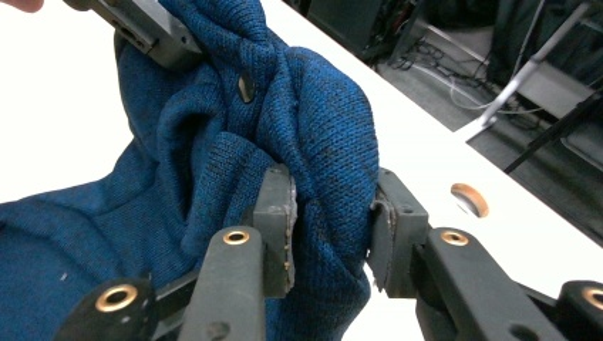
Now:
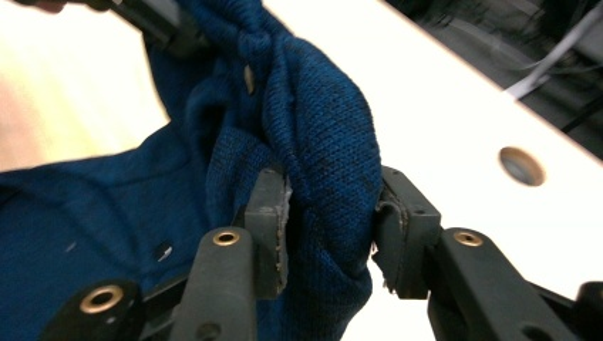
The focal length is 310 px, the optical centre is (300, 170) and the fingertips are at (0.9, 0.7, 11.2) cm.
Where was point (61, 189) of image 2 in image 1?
[49, 221]
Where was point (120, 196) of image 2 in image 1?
[104, 224]
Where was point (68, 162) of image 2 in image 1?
[54, 192]
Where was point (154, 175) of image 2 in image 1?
[129, 199]
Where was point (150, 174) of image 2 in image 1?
[126, 198]
